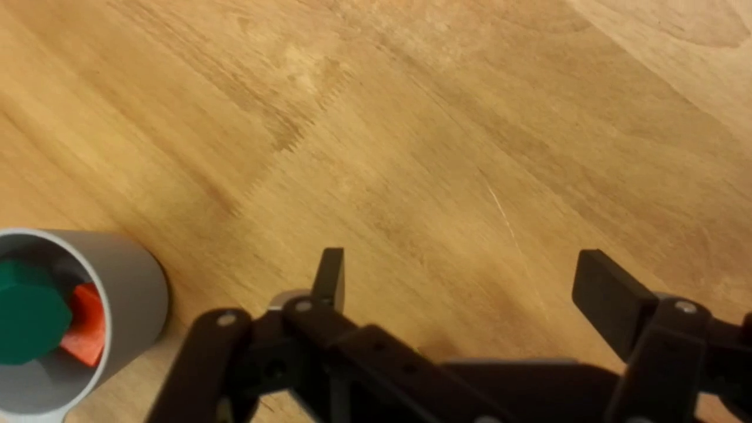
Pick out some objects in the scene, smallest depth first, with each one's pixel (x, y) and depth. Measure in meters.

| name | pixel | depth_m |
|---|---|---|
| green block | [35, 316] | 0.192 |
| gray plastic cup | [131, 285] | 0.208 |
| red block | [84, 339] | 0.214 |

